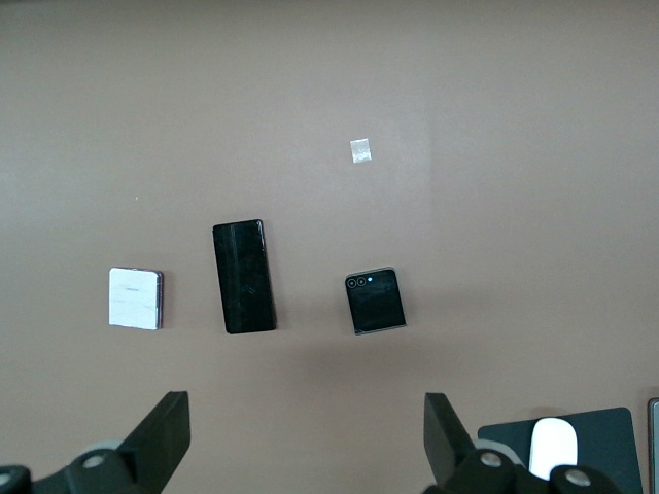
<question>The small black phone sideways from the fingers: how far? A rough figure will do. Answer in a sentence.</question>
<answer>With respect to the gripper tips, the lateral displacement of the small black phone is 69 millimeters to the right.</answer>
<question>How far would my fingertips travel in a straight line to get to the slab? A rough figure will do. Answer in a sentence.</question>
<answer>Measured from the fingertips, the slab is 413 millimeters away.</answer>
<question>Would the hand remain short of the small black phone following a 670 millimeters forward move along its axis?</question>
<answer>no</answer>
